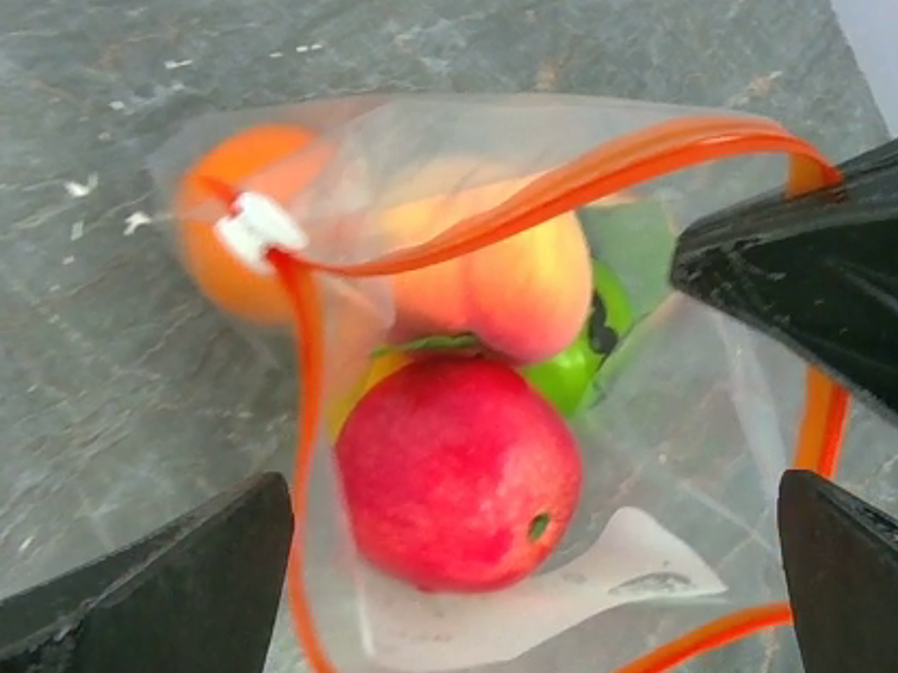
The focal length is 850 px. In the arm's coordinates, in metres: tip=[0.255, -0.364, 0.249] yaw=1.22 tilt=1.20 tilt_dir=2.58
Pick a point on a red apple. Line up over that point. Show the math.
Red apple: at (459, 470)
Where the gripper would land: (267, 559)
Error right in the image ≈ 0.030 m
Error up in the image ≈ 0.020 m
Image right, in the arm's axes = (cos(yaw), sin(yaw)) = (cos(1.22), sin(1.22)) = (0.344, 0.939)
Image up, in the arm's axes = (-sin(yaw), cos(yaw)) = (-0.939, 0.344)
Move = error right × image right + error up × image up = 0.030 × (0.344, 0.939) + 0.020 × (-0.939, 0.344) = (-0.008, 0.035) m
Target = tip + move = (0.255, -0.364) + (-0.008, 0.035) = (0.247, -0.329) m
Distance to move = √((-0.008)² + 0.035²) = 0.036 m
Lined up to begin with (within 0.02 m)? 0.036 ≥ 0.02, so no
